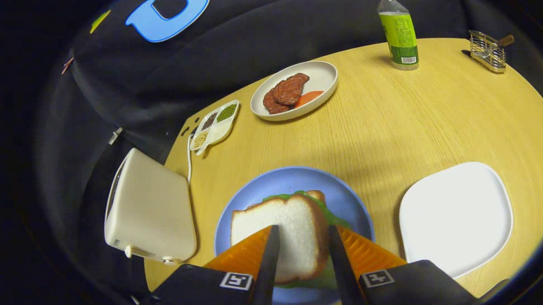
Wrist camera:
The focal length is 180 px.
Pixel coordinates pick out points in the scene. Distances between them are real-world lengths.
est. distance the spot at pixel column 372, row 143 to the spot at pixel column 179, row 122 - 80 centimeters
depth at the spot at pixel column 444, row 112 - 17 centimeters
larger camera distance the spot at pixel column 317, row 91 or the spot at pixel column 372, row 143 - The spot at pixel column 317, row 91
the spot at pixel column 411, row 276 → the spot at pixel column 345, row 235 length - 7 centimeters
